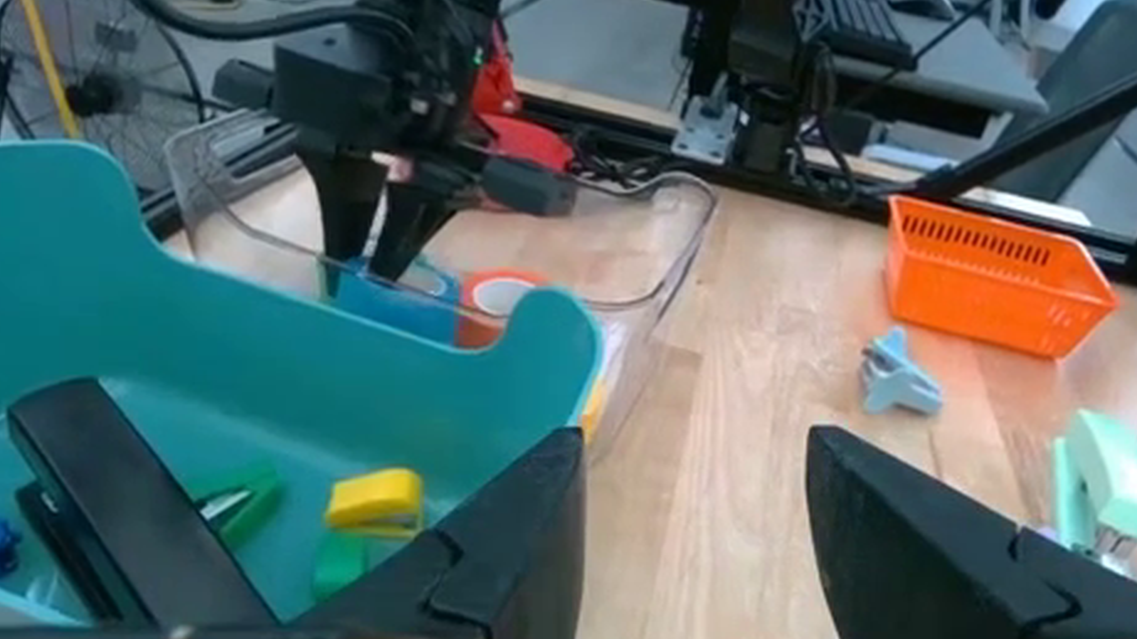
[request] If you kept only the pixel columns with index above width / 2, would the long narrow black bar-shaped stapler seen at (164,566) still be visible? Return JSON.
[reply] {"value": "no"}
[request] Between the long narrow black bar-shaped stapler seen at (164,566) and the image centre, which has the smaller pixel x-coordinate, the object or the centre? Return JSON.
[reply] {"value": "the object"}
